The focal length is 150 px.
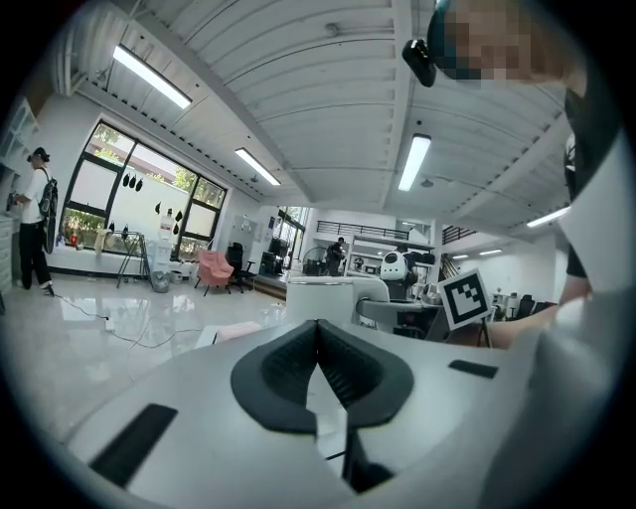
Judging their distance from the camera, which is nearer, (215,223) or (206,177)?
(206,177)

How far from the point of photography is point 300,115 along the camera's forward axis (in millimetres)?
1556

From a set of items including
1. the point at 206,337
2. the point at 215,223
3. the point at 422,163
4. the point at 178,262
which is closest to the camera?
the point at 206,337

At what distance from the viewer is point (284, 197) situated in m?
4.336

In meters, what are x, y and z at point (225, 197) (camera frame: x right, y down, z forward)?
(-2.528, -1.480, 3.677)

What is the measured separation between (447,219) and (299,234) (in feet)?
15.605

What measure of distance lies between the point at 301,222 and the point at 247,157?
3.543 metres

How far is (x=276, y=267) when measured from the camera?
535.8 cm

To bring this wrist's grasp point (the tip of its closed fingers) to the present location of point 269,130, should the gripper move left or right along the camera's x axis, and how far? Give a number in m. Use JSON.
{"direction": "left", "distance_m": 0.714}

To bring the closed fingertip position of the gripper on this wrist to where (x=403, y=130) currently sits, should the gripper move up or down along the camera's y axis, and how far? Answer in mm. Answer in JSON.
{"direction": "up", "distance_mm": 1557}

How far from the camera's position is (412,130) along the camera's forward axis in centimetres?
137.0

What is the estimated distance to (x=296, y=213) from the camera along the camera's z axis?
5339mm

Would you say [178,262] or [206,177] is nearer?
[178,262]

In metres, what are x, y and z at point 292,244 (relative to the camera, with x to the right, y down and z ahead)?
(-0.891, -0.246, 5.640)

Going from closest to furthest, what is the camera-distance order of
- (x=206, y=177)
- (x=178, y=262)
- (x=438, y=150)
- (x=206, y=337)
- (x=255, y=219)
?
1. (x=206, y=337)
2. (x=438, y=150)
3. (x=178, y=262)
4. (x=206, y=177)
5. (x=255, y=219)

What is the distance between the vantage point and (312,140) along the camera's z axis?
6.594 ft

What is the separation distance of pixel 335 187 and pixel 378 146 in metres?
1.590

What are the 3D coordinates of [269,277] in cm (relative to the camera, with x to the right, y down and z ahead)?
(-134.9, 79.9, 422.6)

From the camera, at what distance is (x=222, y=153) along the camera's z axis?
250.8cm

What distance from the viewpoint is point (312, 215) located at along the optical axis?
5704 millimetres

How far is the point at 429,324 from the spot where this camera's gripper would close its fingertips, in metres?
0.168

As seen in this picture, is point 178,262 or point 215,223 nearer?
point 178,262

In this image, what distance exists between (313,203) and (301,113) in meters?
2.630

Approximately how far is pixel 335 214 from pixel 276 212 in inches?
85.34

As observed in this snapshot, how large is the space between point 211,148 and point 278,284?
3488 mm

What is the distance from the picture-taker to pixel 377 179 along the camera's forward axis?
8.669ft

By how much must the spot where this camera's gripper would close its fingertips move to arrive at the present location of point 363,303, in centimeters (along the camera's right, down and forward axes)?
(6.9, 3.3, 12.1)
